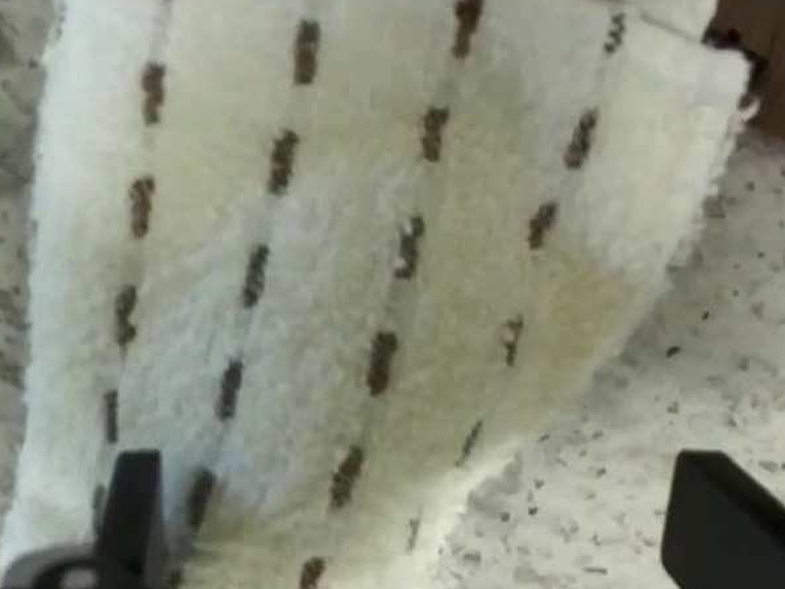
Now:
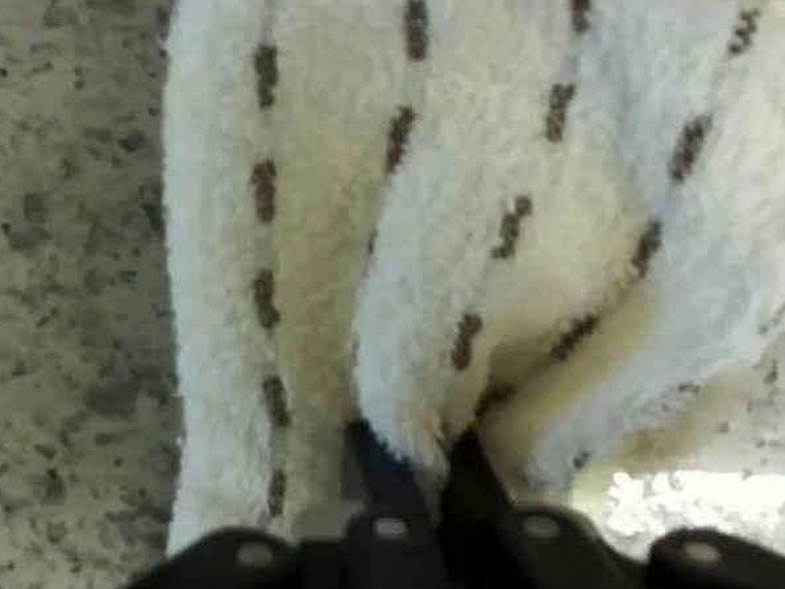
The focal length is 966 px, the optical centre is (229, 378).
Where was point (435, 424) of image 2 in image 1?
moved
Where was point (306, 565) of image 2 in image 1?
on the gripper
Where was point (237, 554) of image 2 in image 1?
on the gripper
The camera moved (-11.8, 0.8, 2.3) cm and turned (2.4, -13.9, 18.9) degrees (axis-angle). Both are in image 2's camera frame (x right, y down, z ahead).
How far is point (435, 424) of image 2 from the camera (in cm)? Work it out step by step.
In image 1: it moved, so can't triangulate
Depth by eye ≈ 14.9 cm
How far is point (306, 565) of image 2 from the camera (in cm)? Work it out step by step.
In image 1: it moves with the camera, so can't triangulate
Depth by eye ≈ 12.7 cm
